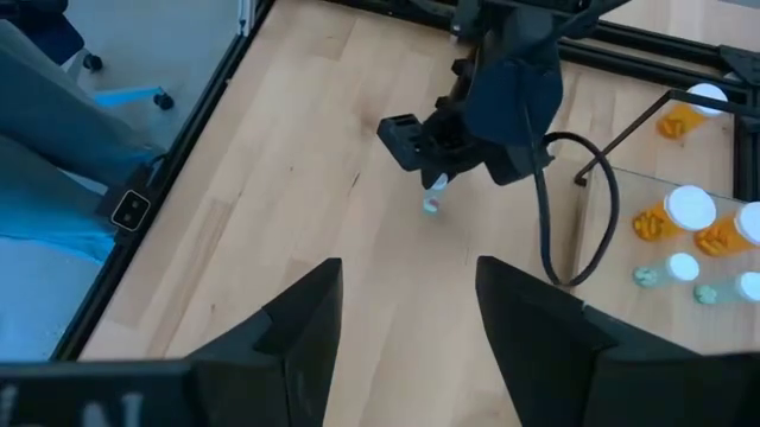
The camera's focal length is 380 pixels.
Toward which side of the picture must the white cap at (690, 205) be pushed to come into line with the gripper?
A: left B: right
A
Based on the image, should the gripper go right or left to line up with the bottle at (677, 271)?
A: right B: left
A
Toward the bottle, does the white cap at (690, 205) need to move up or down in the image?
A: down B: up
A
